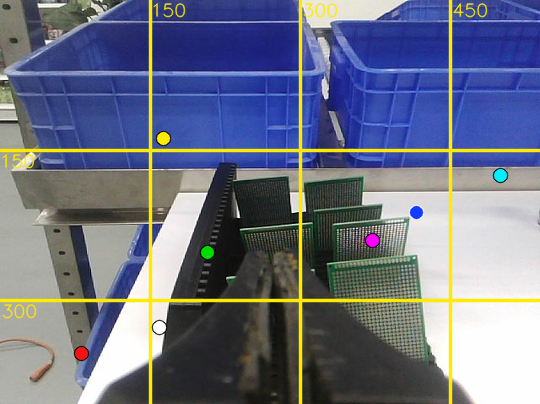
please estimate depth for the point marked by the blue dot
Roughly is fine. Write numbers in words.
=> Twenty-two inches.
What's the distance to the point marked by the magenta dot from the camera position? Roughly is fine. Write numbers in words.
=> Fourteen inches.
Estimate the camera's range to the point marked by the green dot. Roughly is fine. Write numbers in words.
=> Twelve inches.
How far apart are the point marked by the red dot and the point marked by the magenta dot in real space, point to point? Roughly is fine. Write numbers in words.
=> Thirty-one inches.
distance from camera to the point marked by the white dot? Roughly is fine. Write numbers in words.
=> Fifteen inches.
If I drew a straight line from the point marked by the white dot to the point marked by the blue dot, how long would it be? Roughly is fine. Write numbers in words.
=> Fourteen inches.
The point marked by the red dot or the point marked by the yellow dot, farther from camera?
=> The point marked by the red dot.
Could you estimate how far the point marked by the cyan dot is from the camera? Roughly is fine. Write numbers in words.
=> Twenty-four inches.
